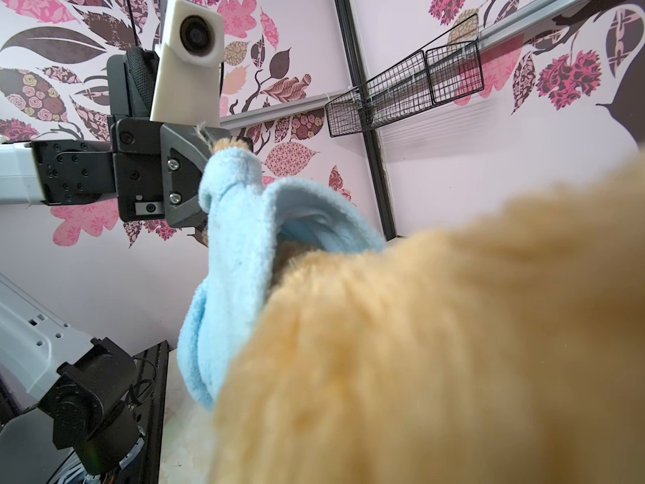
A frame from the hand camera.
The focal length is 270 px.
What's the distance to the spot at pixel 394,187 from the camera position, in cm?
From the viewpoint of this photo, the spot at pixel 394,187 is 88.8 centimetres away.
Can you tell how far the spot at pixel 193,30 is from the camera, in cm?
The spot at pixel 193,30 is at a depth of 16.7 centimetres.
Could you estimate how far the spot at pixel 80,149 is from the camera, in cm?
The camera sees the spot at pixel 80,149 at a depth of 20.6 centimetres.
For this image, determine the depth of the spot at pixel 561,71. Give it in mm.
The depth of the spot at pixel 561,71 is 462 millimetres.
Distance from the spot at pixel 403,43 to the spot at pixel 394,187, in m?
The distance of the spot at pixel 394,187 from the spot at pixel 403,43 is about 0.373 metres.
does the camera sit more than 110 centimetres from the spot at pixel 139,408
No.
